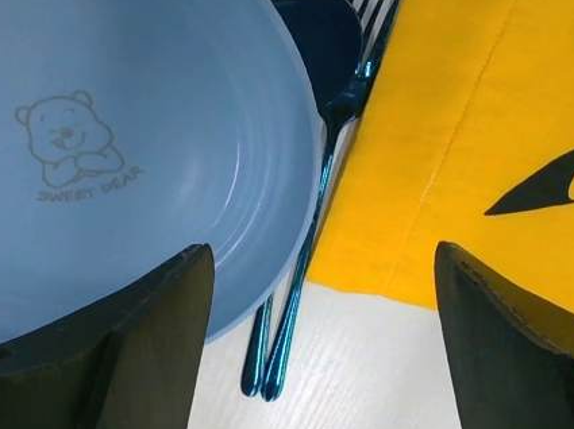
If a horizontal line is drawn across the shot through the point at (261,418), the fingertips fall above it.
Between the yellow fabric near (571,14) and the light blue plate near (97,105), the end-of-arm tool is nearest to the light blue plate.
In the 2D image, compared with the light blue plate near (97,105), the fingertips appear lower.
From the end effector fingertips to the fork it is 8.4 centimeters.
